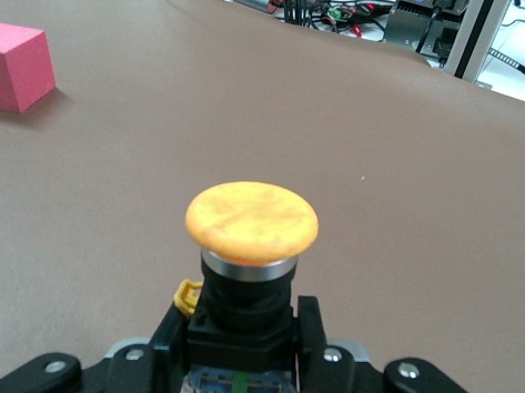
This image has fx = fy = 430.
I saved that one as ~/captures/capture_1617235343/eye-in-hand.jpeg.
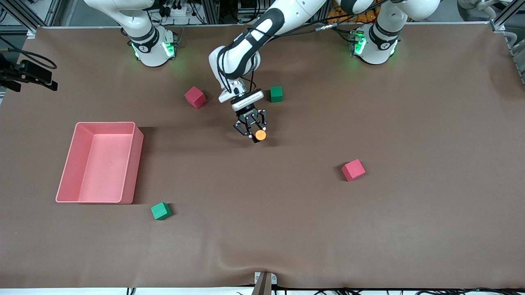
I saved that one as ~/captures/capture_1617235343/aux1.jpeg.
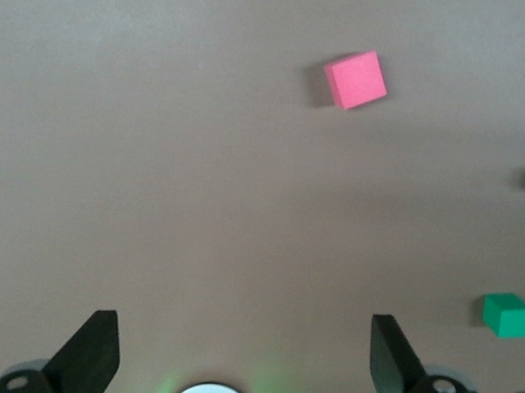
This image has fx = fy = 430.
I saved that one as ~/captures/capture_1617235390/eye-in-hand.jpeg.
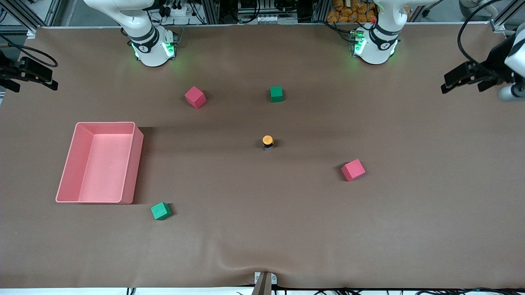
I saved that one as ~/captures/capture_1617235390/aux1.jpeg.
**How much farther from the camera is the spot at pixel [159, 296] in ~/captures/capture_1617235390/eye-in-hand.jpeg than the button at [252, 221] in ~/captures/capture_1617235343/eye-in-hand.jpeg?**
585 mm.

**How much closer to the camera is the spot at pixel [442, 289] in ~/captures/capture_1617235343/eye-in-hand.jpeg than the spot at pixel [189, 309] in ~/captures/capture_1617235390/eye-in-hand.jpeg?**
424 mm.

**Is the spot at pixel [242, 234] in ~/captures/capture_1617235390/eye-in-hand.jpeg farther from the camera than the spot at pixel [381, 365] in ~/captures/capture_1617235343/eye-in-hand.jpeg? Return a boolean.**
True

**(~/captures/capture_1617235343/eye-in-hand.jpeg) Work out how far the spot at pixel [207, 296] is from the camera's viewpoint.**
132 mm.

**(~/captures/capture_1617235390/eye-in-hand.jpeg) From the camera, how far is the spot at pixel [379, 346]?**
143 mm.

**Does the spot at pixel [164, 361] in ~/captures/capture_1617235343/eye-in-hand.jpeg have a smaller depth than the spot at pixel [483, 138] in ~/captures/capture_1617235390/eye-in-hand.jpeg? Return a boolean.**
True

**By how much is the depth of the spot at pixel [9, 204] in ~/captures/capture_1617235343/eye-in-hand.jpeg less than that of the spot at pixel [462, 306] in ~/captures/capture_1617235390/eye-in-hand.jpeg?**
410 mm.

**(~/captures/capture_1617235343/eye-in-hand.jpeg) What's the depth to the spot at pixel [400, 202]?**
353 mm.

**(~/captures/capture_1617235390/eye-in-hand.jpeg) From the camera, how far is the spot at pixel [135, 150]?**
630 mm.

